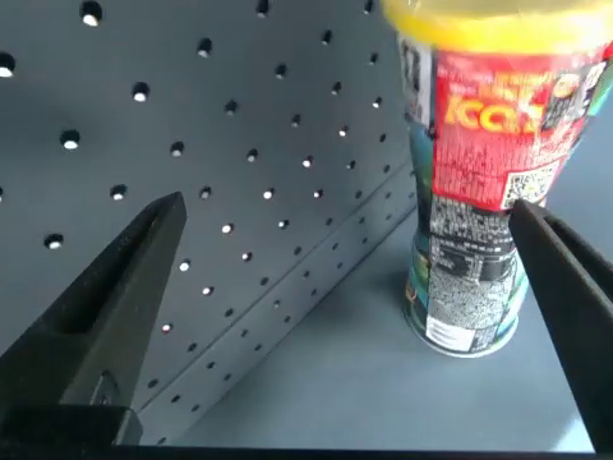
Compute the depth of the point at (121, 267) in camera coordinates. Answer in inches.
roughly 3.8 inches
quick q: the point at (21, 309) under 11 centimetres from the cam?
no
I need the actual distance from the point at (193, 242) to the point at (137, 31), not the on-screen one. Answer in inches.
roughly 3.2 inches
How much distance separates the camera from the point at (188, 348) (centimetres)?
roughly 20.5 centimetres
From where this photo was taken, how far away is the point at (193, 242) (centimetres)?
roughly 17.2 centimetres
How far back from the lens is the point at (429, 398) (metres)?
roughly 0.236 metres
